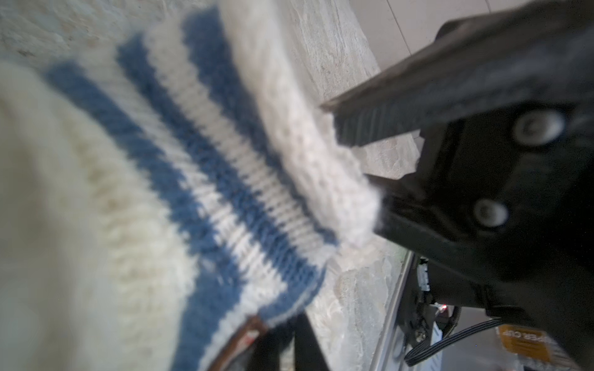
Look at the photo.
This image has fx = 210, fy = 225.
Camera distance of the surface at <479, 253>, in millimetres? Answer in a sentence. The estimated depth of the surface at <479, 253> from the camera is 63 millimetres.
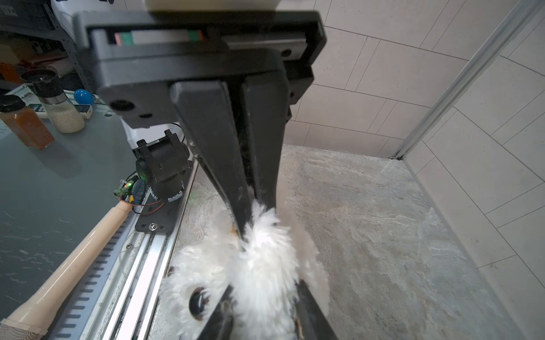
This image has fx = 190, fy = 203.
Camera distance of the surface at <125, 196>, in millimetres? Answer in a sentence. The estimated depth of the surface at <125, 196> from the camera is 405 millimetres.
